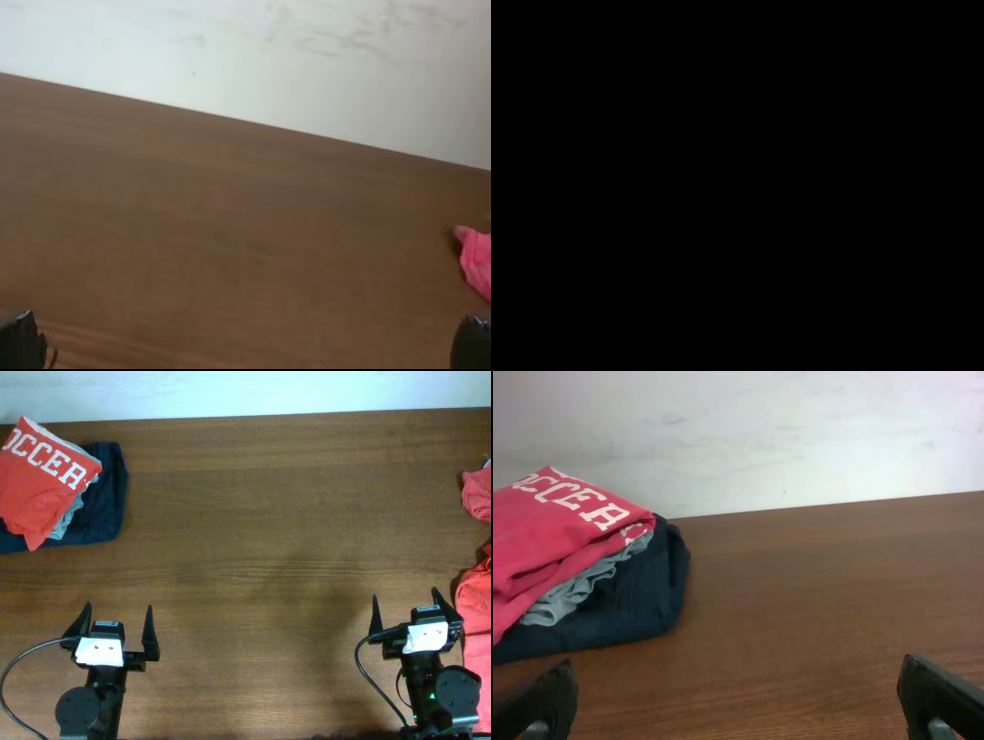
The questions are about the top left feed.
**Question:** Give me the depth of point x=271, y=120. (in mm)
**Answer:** 626

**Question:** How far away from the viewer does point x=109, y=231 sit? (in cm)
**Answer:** 37.3

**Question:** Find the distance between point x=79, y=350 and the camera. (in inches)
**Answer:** 10.8

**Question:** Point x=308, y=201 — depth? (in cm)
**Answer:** 47.3

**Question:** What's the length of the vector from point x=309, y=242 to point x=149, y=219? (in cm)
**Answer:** 14.7

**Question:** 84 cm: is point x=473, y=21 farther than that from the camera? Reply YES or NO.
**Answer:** NO

